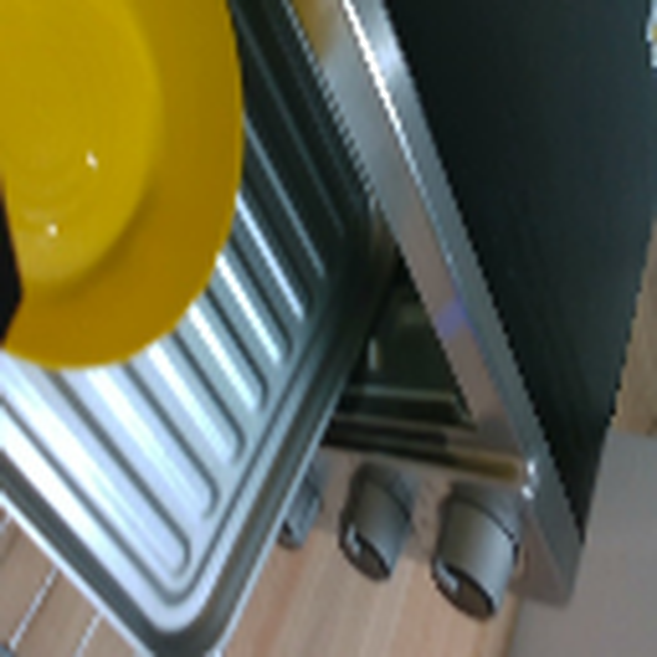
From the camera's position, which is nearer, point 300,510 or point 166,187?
point 166,187

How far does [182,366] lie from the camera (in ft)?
0.880

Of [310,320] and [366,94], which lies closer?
[366,94]

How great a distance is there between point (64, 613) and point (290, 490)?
13.9cm

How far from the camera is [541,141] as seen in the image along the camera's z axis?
0.262 m

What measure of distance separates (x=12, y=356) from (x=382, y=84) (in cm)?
13.4

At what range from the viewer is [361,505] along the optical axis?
31.8cm

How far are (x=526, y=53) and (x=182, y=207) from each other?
14.4 cm

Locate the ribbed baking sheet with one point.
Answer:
(218, 423)

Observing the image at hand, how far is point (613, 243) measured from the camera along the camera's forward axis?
30.9cm

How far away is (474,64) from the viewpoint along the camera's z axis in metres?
0.228

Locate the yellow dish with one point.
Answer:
(105, 182)

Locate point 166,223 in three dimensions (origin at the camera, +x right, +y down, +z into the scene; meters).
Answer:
(-0.063, -0.030, 0.247)

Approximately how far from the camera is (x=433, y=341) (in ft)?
1.013

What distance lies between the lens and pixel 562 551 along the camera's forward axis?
273mm

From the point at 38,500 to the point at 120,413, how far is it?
3.7cm

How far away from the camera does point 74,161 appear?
24.9 centimetres

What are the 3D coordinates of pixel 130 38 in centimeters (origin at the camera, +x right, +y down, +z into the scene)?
(-7.8, -8.5, 25.1)
